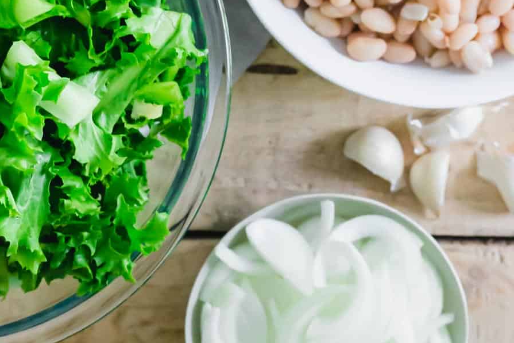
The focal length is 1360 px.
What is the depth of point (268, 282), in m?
0.637
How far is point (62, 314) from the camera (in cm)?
59.1
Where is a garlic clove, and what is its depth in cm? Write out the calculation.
Position in the image: (430, 179)
Endpoints: (429, 213), (433, 150)
Size in pixels = sqrt((433 - 429)**2 + (213 - 150)**2) = 63 px
Physical size ~ 3.0 cm
Depth = focal length * physical size / size in pixels = 1360 * 3.0 / 63 = 64.8 cm
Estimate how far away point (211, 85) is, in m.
0.601
